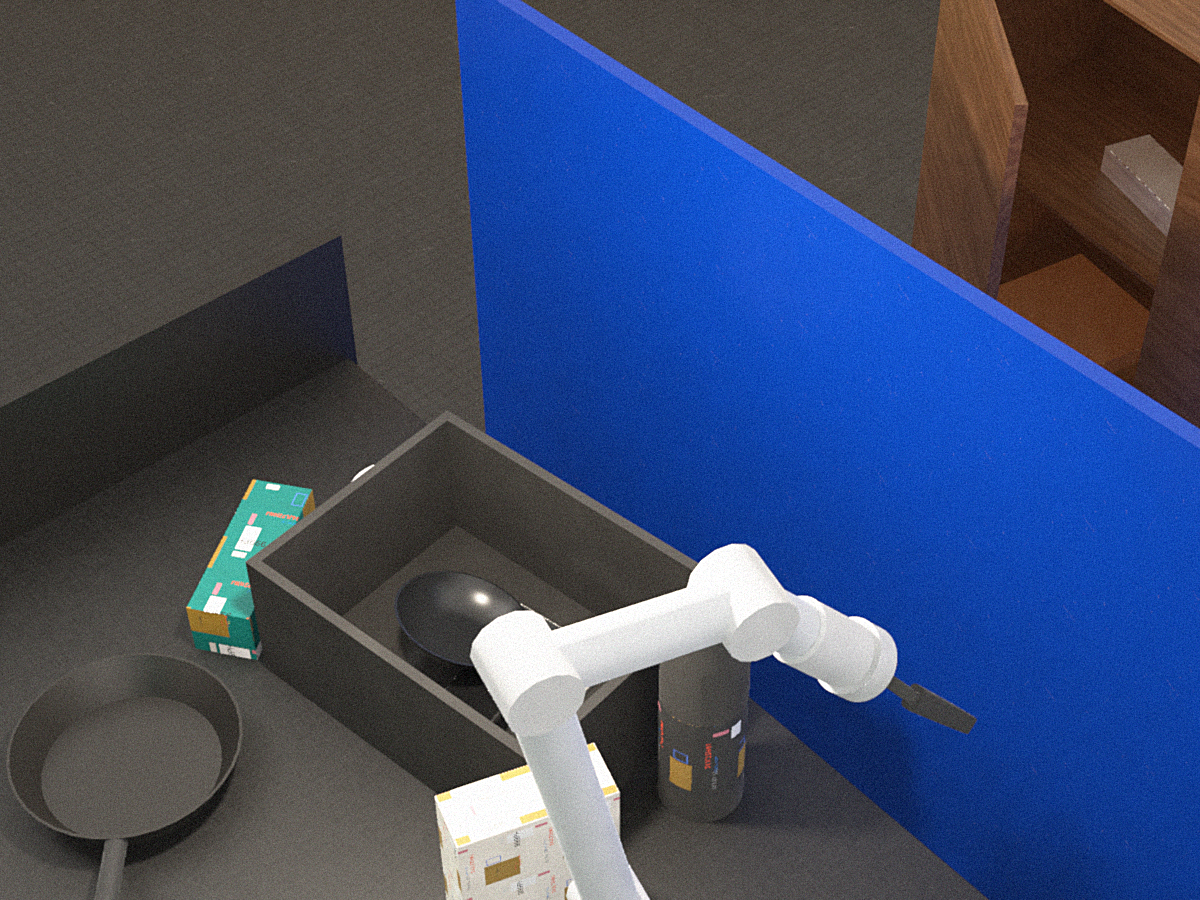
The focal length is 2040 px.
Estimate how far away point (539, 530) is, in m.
2.247
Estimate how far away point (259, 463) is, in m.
2.449
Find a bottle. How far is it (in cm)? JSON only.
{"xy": [702, 733], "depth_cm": 196.6}
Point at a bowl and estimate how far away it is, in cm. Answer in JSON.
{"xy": [450, 613], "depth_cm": 222.9}
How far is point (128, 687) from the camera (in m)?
2.183
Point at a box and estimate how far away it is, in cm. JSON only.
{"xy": [226, 574], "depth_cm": 222.6}
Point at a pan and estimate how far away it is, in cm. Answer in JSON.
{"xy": [124, 752], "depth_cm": 213.4}
